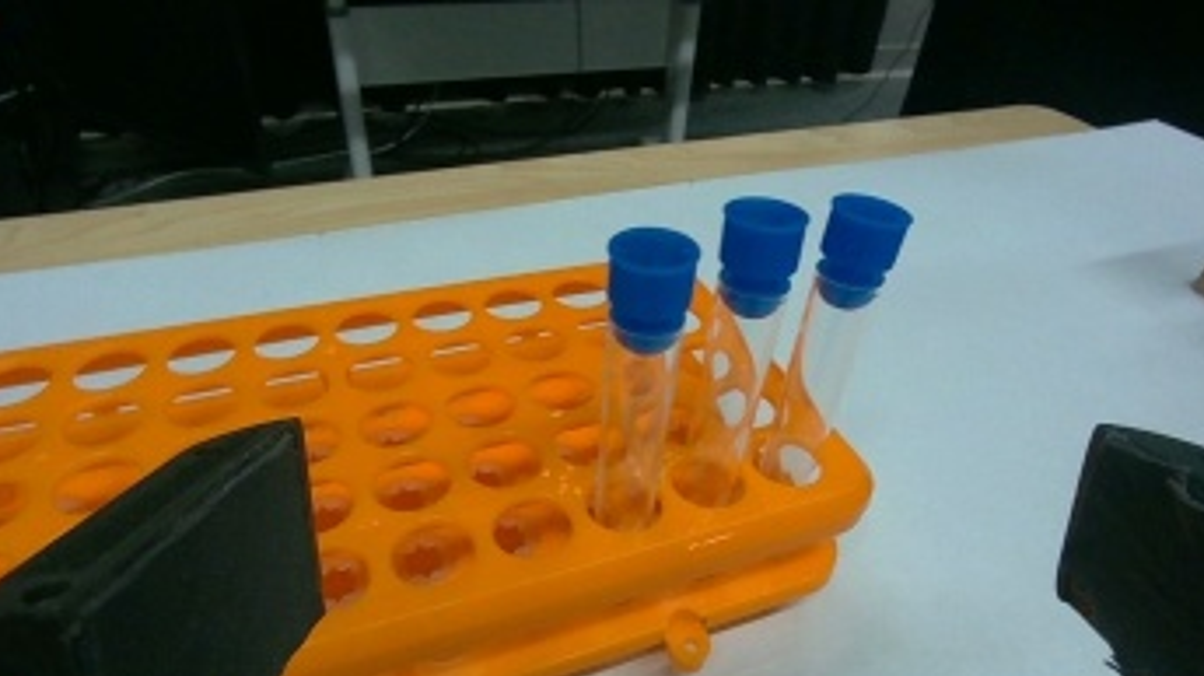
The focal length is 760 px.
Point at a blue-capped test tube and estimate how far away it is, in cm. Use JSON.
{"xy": [761, 236], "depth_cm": 13.9}
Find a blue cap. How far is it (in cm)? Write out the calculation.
Position in the image: (656, 253)
Edge pixels: (654, 229), (654, 352)
Apparent size = 352 - 229 = 123 px
True size ≈ 2.2 cm
Depth = focal length × true size / apparent size = 760 × 2.2 / 123 = 13.6 cm
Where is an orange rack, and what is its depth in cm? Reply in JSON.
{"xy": [488, 593], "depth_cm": 15.9}
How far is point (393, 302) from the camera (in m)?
0.234
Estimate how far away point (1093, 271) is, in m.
0.384
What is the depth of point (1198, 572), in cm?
6.7
